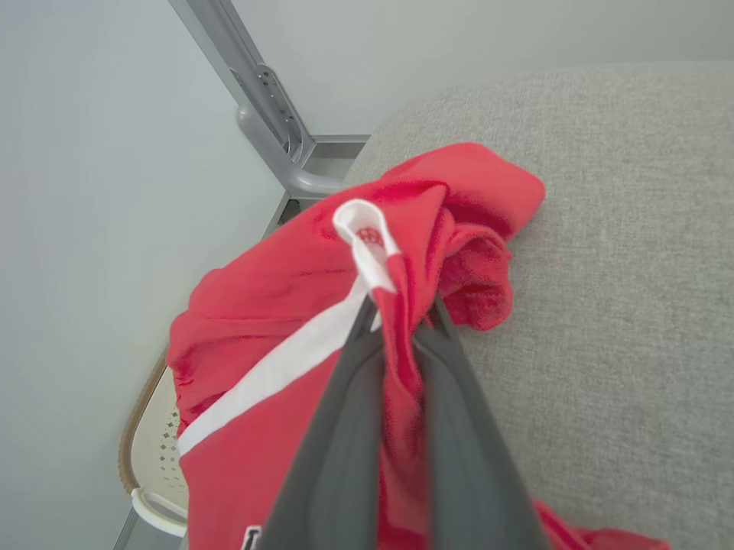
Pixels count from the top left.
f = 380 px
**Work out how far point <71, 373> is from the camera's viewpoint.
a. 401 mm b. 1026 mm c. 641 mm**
a

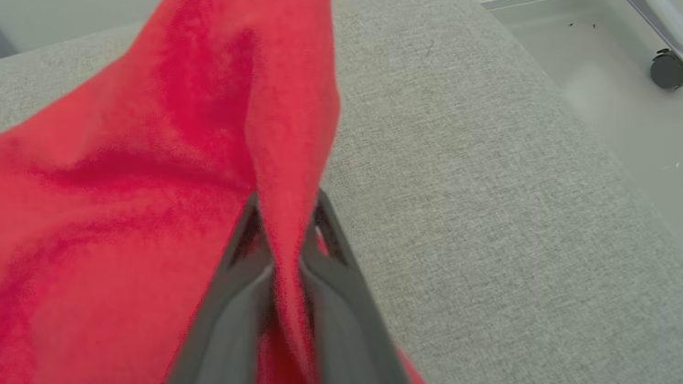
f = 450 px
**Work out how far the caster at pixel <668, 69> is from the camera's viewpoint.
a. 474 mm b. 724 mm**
b

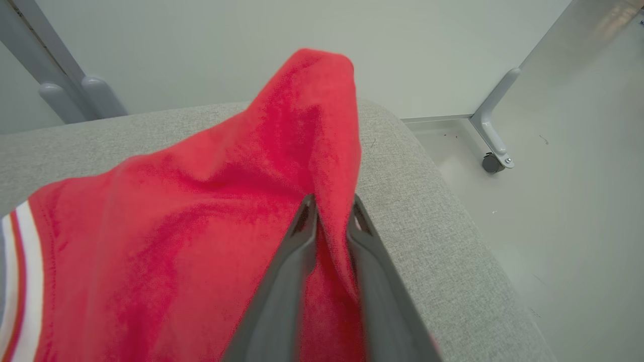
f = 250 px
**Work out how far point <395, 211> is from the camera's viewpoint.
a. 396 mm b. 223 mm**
b

